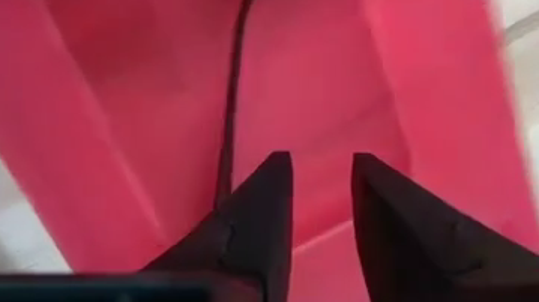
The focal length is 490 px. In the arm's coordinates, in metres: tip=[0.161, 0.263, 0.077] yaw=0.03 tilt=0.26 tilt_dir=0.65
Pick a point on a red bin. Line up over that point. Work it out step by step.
Red bin: at (395, 9)
Going straight down, the gripper lands at: (260, 96)
Gap right in the image ≈ 0.055 m
Gap up in the image ≈ 0.032 m
Image right, in the arm's axes = (cos(yaw), sin(yaw)) = (cos(0.03), sin(0.03)) = (1.000, 0.030)
Image up, in the arm's axes = (-sin(yaw), cos(yaw)) = (-0.030, 1.000)
Move = gap right × image right + gap up × image up = 0.055 × (1.000, 0.030) + 0.032 × (-0.030, 1.000) = (0.054, 0.034) m
Target = tip + move = (0.161, 0.263) + (0.054, 0.034) = (0.215, 0.297) m
Length of the move = √(0.054² + 0.034²) = 0.064 m
Lined up to begin with (within 0.02 m)? 0.064 ≥ 0.02, so no
